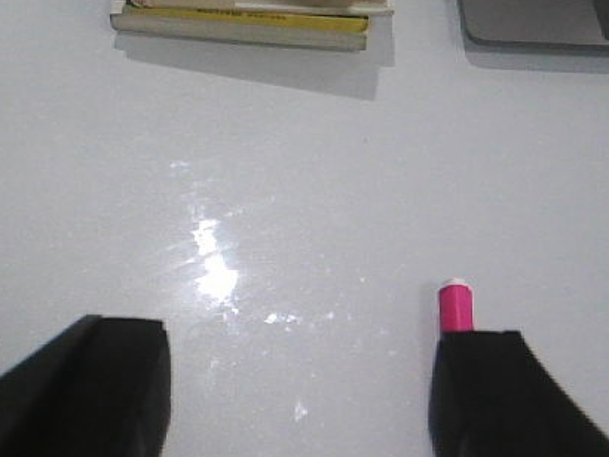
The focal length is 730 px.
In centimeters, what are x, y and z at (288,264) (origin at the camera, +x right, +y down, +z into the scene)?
(-0.8, 1.8, 35.8)

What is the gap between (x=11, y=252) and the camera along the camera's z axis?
35.3cm

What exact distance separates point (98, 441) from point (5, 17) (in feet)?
1.36

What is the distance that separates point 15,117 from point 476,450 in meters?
0.37

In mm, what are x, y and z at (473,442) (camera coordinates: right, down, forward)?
(20, 26, 88)

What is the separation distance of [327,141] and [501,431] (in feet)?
1.05

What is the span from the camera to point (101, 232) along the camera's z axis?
362 mm

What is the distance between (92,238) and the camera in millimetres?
360

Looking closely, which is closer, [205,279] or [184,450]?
[184,450]

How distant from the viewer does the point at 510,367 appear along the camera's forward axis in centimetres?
10.3

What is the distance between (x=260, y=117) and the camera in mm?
409

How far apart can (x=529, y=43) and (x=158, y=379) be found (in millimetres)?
395

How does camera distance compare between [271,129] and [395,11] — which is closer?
[271,129]

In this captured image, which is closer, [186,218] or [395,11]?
[186,218]

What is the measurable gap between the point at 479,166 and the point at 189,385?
0.19 m

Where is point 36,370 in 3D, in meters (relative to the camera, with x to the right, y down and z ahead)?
(-0.034, 0.018, 0.095)

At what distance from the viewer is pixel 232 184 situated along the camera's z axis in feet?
1.25

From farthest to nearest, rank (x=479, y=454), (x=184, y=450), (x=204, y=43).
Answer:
(x=204, y=43), (x=184, y=450), (x=479, y=454)

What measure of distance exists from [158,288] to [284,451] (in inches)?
3.81

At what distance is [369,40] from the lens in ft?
1.47

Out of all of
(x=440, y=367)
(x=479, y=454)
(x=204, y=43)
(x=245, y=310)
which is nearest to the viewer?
(x=479, y=454)

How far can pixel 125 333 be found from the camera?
4.33 inches

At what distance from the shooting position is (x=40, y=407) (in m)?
0.09
